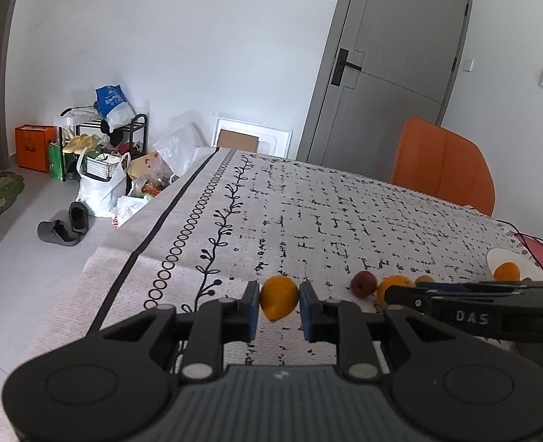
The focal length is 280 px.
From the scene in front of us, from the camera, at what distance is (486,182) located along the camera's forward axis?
2.533 ft

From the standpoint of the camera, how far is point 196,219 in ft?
0.966

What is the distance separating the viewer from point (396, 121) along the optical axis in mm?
1601

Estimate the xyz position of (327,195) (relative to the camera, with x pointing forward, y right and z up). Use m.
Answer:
(0.424, 0.085, 0.039)

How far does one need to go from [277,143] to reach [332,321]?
1684 mm

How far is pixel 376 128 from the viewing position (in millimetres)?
1634

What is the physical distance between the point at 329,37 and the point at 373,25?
0.287 meters

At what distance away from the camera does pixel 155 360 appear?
0.219ft

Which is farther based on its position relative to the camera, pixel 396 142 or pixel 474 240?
pixel 396 142

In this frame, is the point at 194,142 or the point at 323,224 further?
the point at 194,142

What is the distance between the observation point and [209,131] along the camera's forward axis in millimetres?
1697

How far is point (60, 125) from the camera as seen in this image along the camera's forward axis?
1.418 metres

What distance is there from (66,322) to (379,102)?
1.803 meters

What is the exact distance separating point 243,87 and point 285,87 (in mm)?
250

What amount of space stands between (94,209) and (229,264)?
152.1 cm

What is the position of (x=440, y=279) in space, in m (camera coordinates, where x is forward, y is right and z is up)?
(0.291, 0.203, -0.070)

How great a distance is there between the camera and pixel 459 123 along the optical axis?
138.1 centimetres

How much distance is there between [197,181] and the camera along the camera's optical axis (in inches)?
14.69

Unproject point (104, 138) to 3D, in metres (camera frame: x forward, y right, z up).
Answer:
(1.522, -1.064, 0.523)

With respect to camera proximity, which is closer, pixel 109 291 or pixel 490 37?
pixel 109 291

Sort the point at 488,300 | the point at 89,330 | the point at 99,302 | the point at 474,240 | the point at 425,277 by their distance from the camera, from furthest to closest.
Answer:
1. the point at 474,240
2. the point at 425,277
3. the point at 99,302
4. the point at 89,330
5. the point at 488,300

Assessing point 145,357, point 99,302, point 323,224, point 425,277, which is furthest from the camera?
point 323,224

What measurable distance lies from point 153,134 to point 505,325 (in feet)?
6.388
